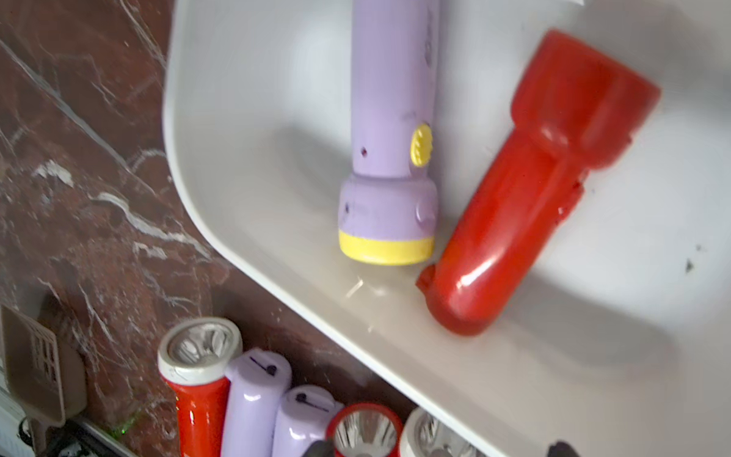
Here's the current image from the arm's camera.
### Which object has the greater depth, the spot at pixel (701,48) or the spot at pixel (537,25)?
The spot at pixel (537,25).

### Report the depth value at the spot at pixel (686,310).
15.6 centimeters.

### How big is the depth gap between the spot at pixel (46,175) and the spot at pixel (213,369)?
10.7 centimeters.

### I'd like the distance from the camera to the spot at pixel (438,285).
18.2 centimeters.

